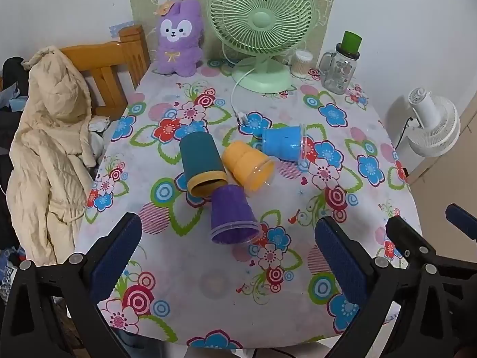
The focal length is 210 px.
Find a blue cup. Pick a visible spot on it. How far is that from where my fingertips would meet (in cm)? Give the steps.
Where the fingertips would meet: pixel (226, 208), depth ≈ 13.1 cm
Blue cup: pixel (282, 143), depth ≈ 36.2 cm
Ahead = object depth − fingertip depth = 36.2 − 13.1 = 23.1 cm
Right of the fingertips ≈ 10.0 cm
Down from the fingertips ≈ -5.3 cm
Straight-line distance = √(ahead² + right² + down²) = √(23.1² + 10.0² + (-5.3)²) = 25.7 cm
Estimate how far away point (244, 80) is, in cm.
54.0
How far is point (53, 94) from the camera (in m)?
0.462
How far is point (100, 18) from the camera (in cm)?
48.2
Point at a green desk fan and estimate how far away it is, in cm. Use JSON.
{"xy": [261, 11], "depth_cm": 32.1}
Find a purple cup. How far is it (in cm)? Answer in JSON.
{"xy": [235, 225], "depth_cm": 25.6}
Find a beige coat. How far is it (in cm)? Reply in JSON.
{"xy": [50, 183], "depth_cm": 37.6}
